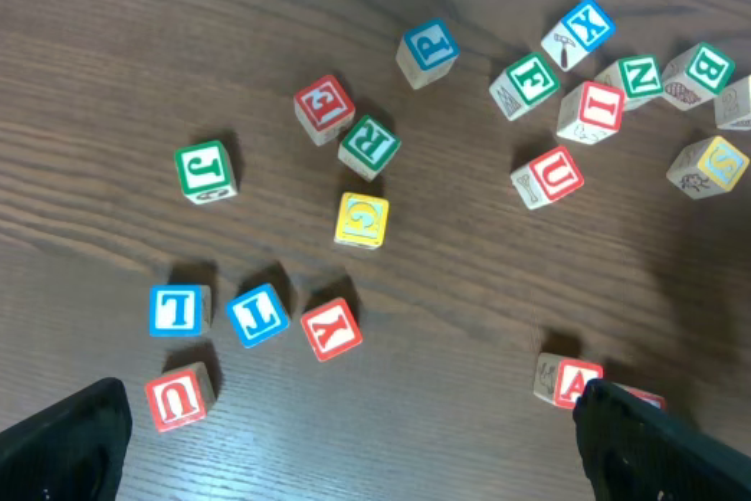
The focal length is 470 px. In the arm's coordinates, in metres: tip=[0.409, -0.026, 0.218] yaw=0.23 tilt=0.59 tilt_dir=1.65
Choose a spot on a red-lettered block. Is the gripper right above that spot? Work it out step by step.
Red-lettered block: at (331, 327)
Spot straight below the gripper: (314, 336)
Gap right in the picture ~ 0.010 m
Gap up in the picture ~ 0.005 m
Picture right, in the arm's axes = (cos(yaw), sin(yaw)) = (cos(0.23), sin(0.23)) = (0.974, 0.228)
Picture up, in the arm's axes = (-sin(yaw), cos(yaw)) = (-0.228, 0.974)
Move = gap right * picture right + gap up * picture up = 0.010 * (0.974, 0.228) + 0.005 * (-0.228, 0.974) = (0.009, 0.007) m
Goal = tip + move = (0.409, -0.026) + (0.009, 0.007) = (0.418, -0.019) m
Length of the move = sqrt(0.009**2 + 0.007**2) = 0.011 m
Lined up (within 0.02 m)? 0.011 < 0.02, so yes
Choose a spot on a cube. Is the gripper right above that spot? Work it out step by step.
Cube: at (708, 169)
Spot straight below the gripper: (314, 336)
Gap right in the picture ~ 0.265 m
Gap up in the picture ~ 0.113 m
Picture right, in the arm's axes = (cos(yaw), sin(yaw)) = (cos(0.23), sin(0.23)) = (0.974, 0.228)
Picture up, in the arm's axes = (-sin(yaw), cos(yaw)) = (-0.228, 0.974)
Move = gap right * picture right + gap up * picture up = 0.265 * (0.974, 0.228) + 0.113 * (-0.228, 0.974) = (0.232, 0.170) m
Goal = tip + move = (0.409, -0.026) + (0.232, 0.170) = (0.641, 0.144) m
Length of the move = sqrt(0.232**2 + 0.170**2) = 0.288 m
Lined up (within 0.02 m)? 0.288 >= 0.02, so no
